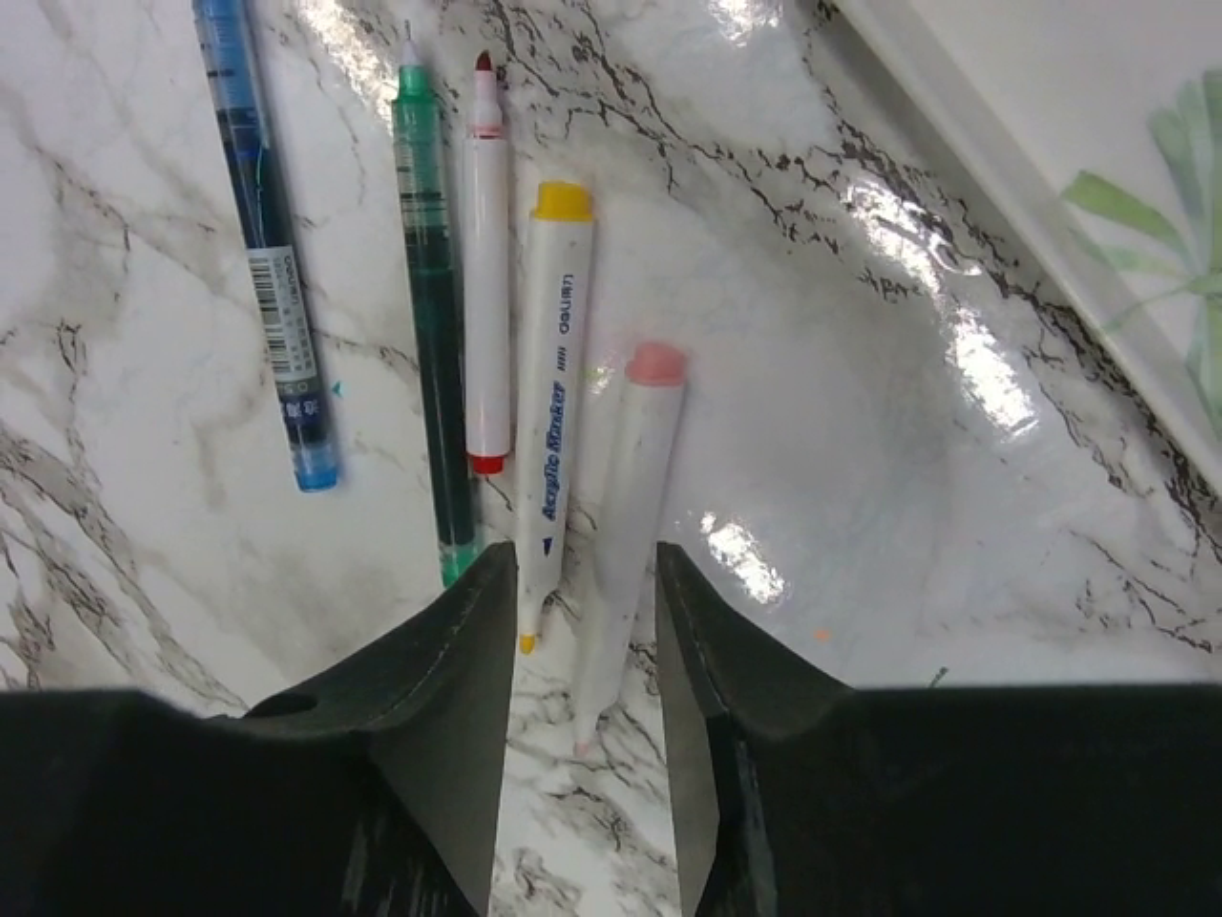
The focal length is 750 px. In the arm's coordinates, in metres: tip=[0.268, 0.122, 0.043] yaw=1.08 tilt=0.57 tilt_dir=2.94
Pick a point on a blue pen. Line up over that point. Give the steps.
Blue pen: at (291, 310)
Where the gripper would land: (612, 505)
Gap right in the picture ≈ -0.071 m
Gap up in the picture ≈ 0.045 m
Picture right, in the arm's axes = (cos(yaw), sin(yaw)) = (cos(1.08), sin(1.08)) = (0.471, 0.882)
Picture up, in the arm's axes = (-sin(yaw), cos(yaw)) = (-0.882, 0.471)
Move = gap right × picture right + gap up × picture up = -0.071 × (0.471, 0.882) + 0.045 × (-0.882, 0.471) = (-0.073, -0.041) m
New position = tip + move = (0.268, 0.122) + (-0.073, -0.041) = (0.195, 0.081) m
Distance to move = √((-0.073)² + (-0.041)²) = 0.084 m
Lined up already (within 0.02 m)? 0.084 ≥ 0.02, so no
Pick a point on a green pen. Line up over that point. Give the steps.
Green pen: at (417, 123)
Where the gripper would land: (612, 505)
Gap right in the picture ≈ -0.036 m
Gap up in the picture ≈ 0.083 m
Picture right, in the arm's axes = (cos(yaw), sin(yaw)) = (cos(1.08), sin(1.08)) = (0.471, 0.882)
Picture up, in the arm's axes = (-sin(yaw), cos(yaw)) = (-0.882, 0.471)
Move = gap right × picture right + gap up × picture up = -0.036 × (0.471, 0.882) + 0.083 × (-0.882, 0.471) = (-0.090, 0.007) m
New position = tip + move = (0.268, 0.122) + (-0.090, 0.007) = (0.178, 0.129) m
Distance to move = √((-0.090)² + 0.007²) = 0.090 m
Lined up already (within 0.02 m)? 0.090 ≥ 0.02, so no
